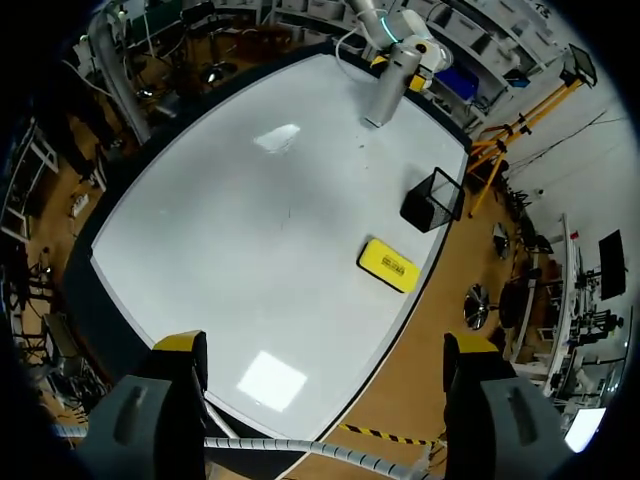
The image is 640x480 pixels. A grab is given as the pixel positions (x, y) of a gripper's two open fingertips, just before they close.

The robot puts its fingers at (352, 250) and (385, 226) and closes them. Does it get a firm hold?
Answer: No

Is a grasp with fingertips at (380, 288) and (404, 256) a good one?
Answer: Yes

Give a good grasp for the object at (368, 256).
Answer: [[378, 289], [391, 246]]

